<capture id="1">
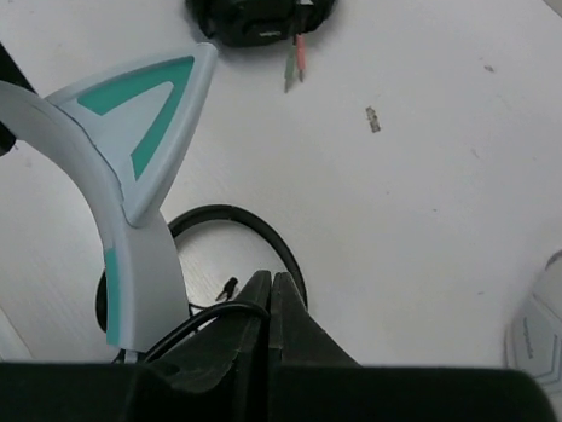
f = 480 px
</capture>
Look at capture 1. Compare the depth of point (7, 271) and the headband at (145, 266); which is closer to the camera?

The headband at (145, 266).

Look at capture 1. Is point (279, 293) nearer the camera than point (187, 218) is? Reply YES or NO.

YES.

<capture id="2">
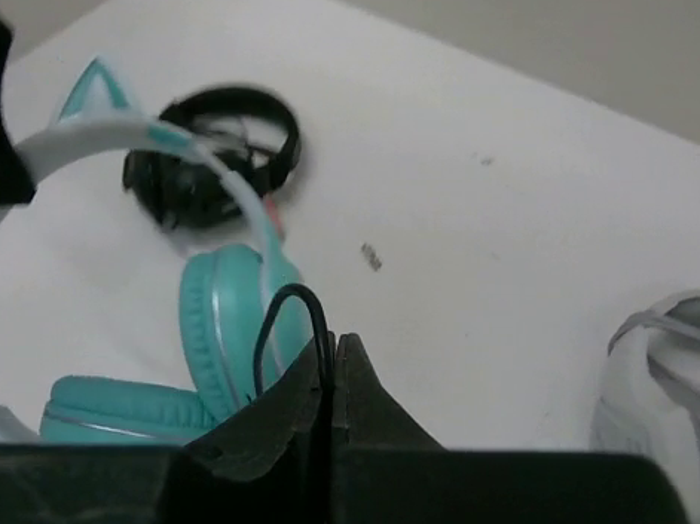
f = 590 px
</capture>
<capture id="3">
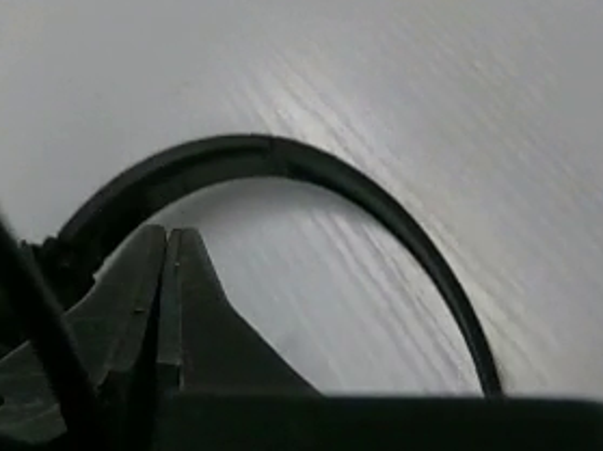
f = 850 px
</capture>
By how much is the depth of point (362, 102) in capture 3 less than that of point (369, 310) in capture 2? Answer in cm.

24.2 centimeters.

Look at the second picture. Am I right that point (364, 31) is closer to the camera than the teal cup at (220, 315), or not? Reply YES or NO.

NO.

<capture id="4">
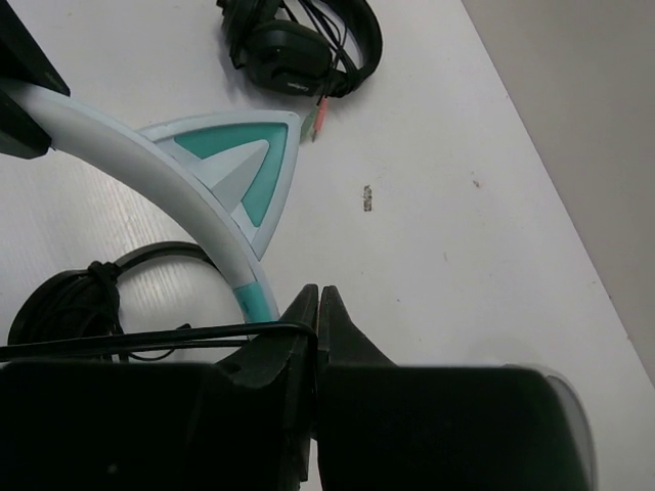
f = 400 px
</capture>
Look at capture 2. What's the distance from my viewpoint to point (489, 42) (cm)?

67.3 centimeters.

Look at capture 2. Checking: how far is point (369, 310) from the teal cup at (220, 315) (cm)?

27.1 centimeters.

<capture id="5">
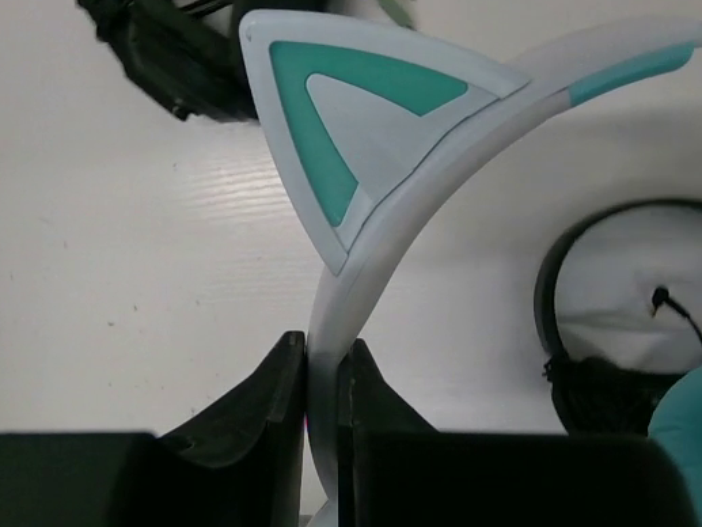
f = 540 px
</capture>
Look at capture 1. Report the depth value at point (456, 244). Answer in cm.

45.9 centimeters.

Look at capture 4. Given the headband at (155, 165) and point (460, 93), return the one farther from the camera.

Point (460, 93).

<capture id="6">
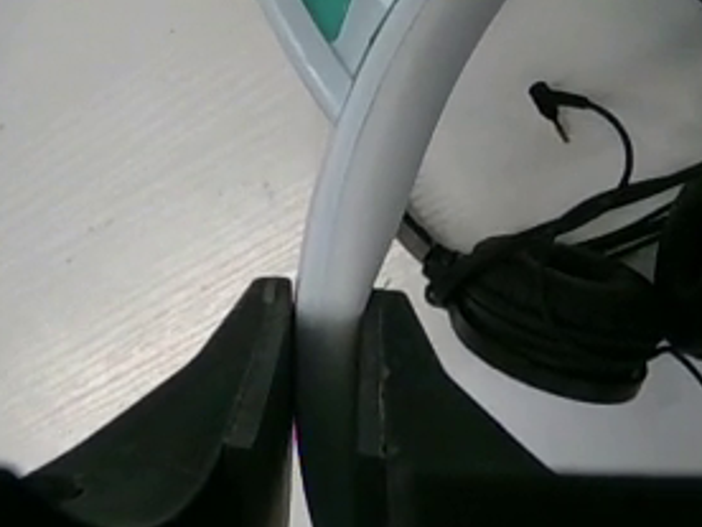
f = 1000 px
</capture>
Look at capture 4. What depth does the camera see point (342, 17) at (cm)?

48.6 centimeters.

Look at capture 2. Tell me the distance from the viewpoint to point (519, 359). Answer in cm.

48.2 centimeters.

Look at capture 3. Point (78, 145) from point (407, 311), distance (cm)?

13.0 centimeters.

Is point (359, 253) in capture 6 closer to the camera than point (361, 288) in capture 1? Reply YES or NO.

YES.

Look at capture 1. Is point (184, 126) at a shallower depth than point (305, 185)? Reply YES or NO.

YES.

